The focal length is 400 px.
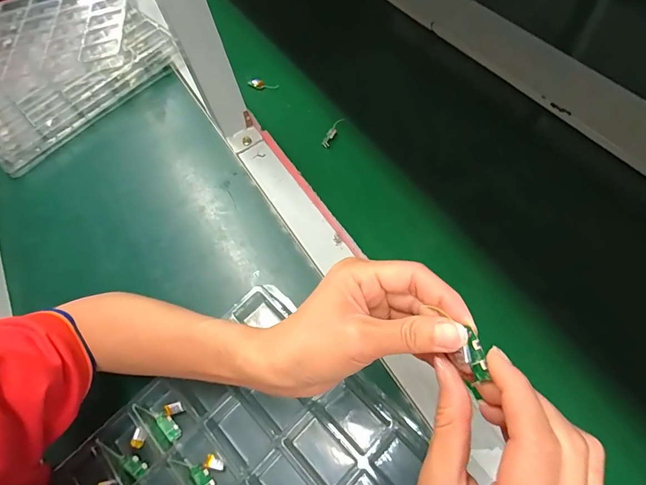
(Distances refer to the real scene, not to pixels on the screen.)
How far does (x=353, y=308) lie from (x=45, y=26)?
2.282ft

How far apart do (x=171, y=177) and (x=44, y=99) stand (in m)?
0.241

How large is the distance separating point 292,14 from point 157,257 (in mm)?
486

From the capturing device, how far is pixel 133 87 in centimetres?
57.5

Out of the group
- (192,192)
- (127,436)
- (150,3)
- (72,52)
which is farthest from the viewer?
(150,3)

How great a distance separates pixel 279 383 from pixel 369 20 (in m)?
0.602

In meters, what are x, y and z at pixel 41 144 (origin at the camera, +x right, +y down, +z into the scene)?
(-0.378, -0.131, 0.537)

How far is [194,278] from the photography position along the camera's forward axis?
1.398 ft

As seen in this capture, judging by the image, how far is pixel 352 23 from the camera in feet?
2.135

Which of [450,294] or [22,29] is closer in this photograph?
[450,294]

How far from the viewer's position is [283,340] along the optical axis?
0.756 feet

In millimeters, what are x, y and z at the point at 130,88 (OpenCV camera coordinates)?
(-276, -220, 573)

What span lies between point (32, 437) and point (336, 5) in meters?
0.678

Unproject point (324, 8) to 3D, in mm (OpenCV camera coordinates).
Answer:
(3, -385, 657)

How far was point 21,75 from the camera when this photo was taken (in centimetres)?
55.6

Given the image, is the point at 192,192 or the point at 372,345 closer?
the point at 372,345

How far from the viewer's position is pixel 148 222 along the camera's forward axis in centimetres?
47.0

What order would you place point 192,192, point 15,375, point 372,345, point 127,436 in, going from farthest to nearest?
1. point 192,192
2. point 127,436
3. point 15,375
4. point 372,345

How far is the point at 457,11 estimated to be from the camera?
1.911 ft

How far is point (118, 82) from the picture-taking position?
0.563m

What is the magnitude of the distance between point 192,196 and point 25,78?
1.041 feet

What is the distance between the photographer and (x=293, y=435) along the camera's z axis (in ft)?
1.113
